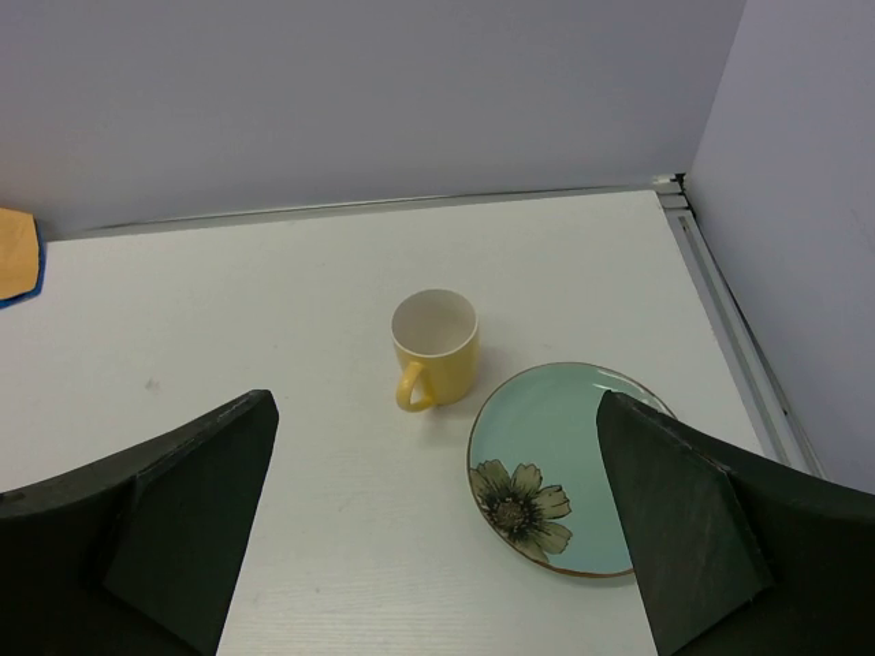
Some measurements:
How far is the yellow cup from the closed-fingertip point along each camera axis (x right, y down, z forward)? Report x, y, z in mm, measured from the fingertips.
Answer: (3, -13, 374)
